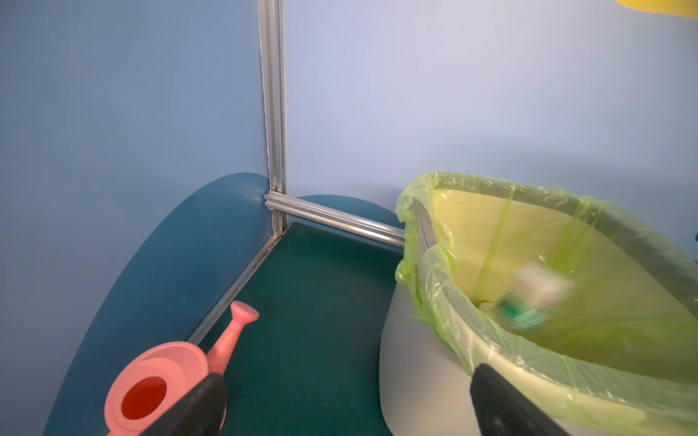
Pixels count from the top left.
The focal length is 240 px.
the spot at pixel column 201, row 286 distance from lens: 0.459m
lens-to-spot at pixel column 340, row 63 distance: 0.436m
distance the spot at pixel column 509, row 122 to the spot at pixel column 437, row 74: 0.145m
